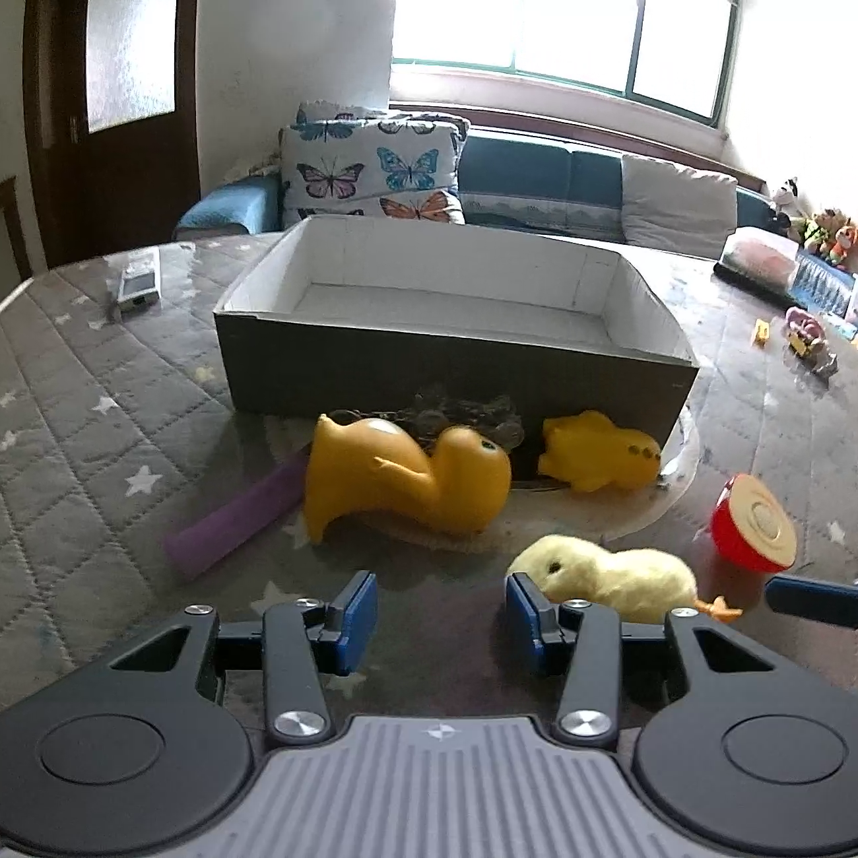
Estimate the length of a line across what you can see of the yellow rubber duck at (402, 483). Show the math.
True span ≈ 9.2 cm
Endpoints: (305, 478), (509, 489)
Apparent span = sqrt((509 - 305)^2 + (489 - 478)^2) = 204 px
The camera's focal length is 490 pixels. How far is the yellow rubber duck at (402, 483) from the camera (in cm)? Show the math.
Depth = focal length * true span / apparent span = 490 * 9.2 / 204 = 22.1 cm
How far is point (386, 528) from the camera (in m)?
0.24
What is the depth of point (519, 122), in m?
1.87
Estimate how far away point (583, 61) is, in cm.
201.0
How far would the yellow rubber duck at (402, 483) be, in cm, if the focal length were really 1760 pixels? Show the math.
Depth = focal length * true span / apparent span = 1760 * 9.2 / 204 = 79.4 cm
